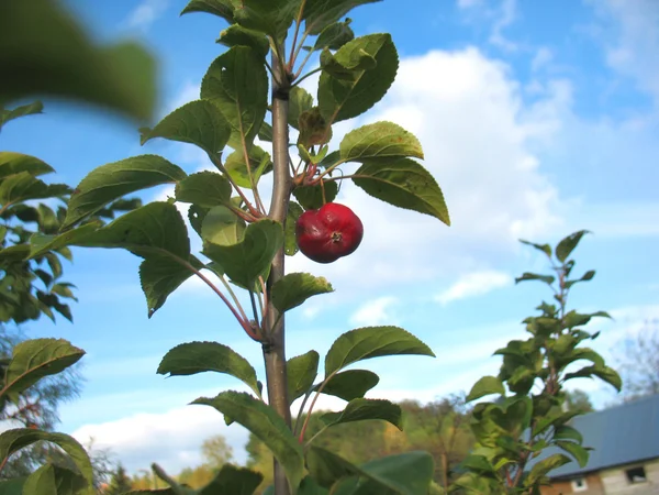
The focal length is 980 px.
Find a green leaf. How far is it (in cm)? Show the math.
Pixel: (119, 184)
Opposite edges: (68, 206), (170, 163)
Size in pixels = √((170 - 68)² + (206 - 163)²) = 111 px
Physical size ≈ 8.4 cm
Distance from the camera = focal length × physical size / size in pixels = 980 × 8.4 / 111 = 74.2 cm
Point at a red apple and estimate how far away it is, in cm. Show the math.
Pixel: (328, 232)
Opposite edges: (298, 240), (362, 224)
Size in pixels = √((362 - 298)² + (240 - 224)²) = 66 px
Physical size ≈ 5.3 cm
Distance from the camera = focal length × physical size / size in pixels = 980 × 5.3 / 66 = 78.7 cm
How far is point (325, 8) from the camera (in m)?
0.82
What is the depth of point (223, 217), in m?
0.76
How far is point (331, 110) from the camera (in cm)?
81.3
